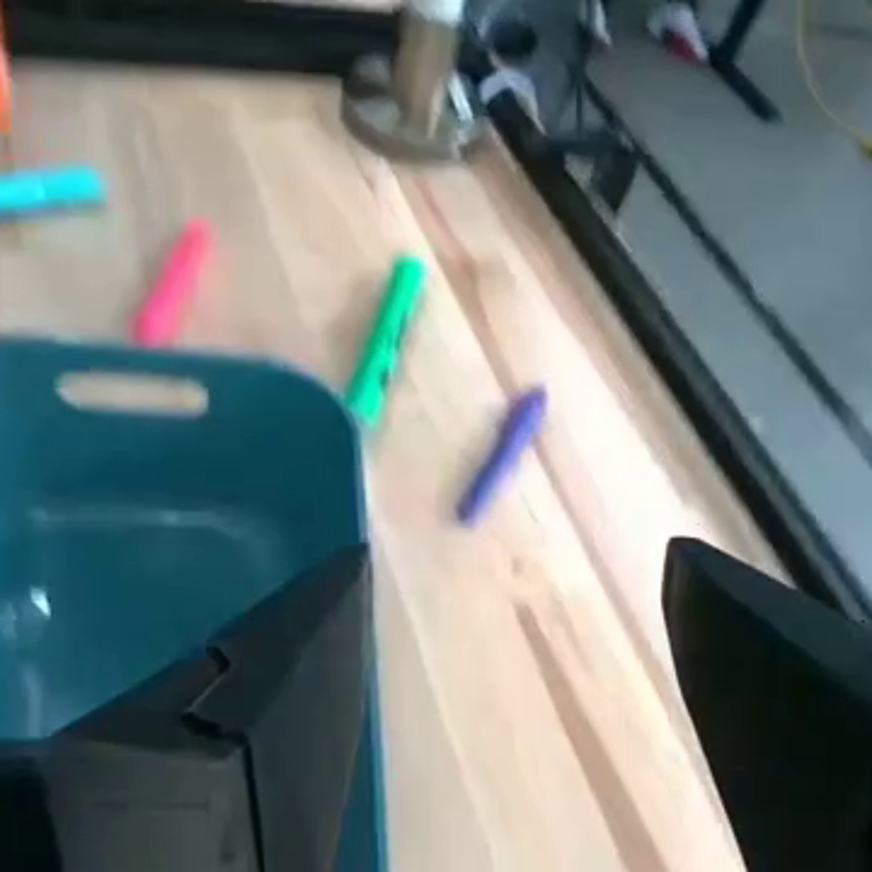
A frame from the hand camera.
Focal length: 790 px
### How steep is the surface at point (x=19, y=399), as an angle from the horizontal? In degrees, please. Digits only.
79

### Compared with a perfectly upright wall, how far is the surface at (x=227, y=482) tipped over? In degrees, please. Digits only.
9

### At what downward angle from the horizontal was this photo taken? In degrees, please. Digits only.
49

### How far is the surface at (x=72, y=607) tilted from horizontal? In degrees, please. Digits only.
3

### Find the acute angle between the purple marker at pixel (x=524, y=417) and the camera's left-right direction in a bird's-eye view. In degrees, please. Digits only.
62

